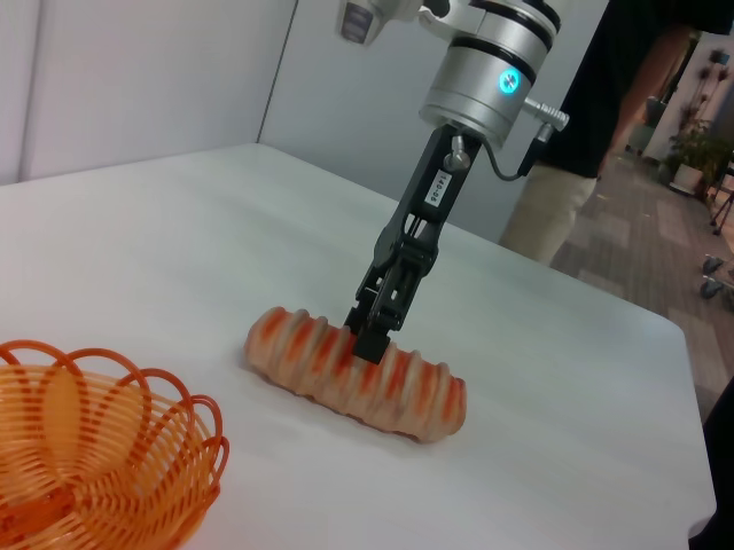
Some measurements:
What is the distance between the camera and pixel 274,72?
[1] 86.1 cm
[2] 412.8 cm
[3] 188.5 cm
1
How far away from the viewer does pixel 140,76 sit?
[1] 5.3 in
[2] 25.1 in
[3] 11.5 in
2
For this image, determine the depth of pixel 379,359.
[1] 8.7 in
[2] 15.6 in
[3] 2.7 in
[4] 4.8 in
2
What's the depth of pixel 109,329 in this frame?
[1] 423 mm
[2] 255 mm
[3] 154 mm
1
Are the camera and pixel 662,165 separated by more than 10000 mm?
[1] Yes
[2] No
2
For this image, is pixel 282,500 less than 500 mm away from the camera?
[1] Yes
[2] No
1
